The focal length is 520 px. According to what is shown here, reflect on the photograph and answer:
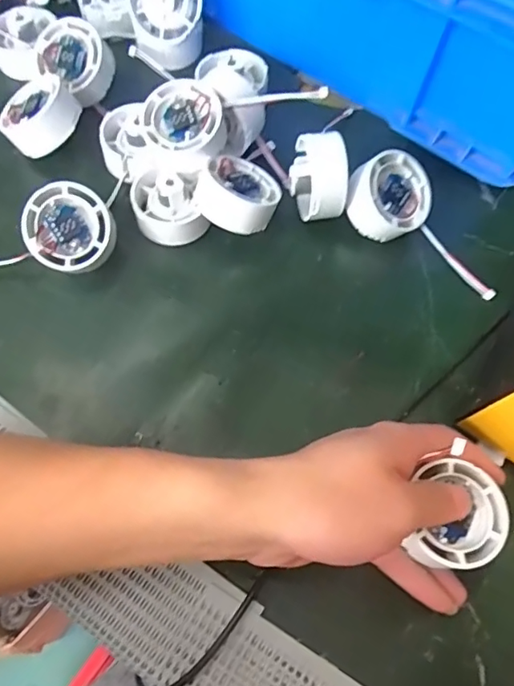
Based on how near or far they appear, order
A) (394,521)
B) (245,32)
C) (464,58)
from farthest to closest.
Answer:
(245,32) → (464,58) → (394,521)

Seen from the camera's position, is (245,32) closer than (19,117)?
No

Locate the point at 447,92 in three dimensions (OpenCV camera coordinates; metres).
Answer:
(0.130, -0.171, 0.372)

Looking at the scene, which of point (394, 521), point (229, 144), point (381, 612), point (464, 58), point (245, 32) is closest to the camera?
point (394, 521)

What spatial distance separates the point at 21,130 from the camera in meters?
0.366

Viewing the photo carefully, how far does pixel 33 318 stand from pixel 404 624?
0.951 feet

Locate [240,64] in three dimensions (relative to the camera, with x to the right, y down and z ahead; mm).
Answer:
(-13, -206, 398)

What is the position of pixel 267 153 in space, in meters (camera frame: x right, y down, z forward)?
(0.007, -0.142, 0.399)

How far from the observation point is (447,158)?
39.8cm

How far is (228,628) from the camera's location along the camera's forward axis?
254 millimetres

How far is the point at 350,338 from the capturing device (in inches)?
13.45

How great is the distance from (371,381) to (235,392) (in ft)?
0.284

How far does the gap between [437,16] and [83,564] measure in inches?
14.67

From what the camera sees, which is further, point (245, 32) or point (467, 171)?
point (245, 32)

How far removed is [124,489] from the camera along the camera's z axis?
22.6 cm

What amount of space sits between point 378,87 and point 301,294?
176 mm

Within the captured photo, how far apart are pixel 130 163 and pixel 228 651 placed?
31.6 cm

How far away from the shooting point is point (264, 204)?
348 mm

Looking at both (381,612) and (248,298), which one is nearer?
(381,612)

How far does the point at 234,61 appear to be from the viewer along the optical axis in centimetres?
39.8

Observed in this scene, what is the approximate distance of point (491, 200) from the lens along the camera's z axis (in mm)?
397

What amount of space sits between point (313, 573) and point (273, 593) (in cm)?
2.4

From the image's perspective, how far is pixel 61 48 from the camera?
15.41 inches
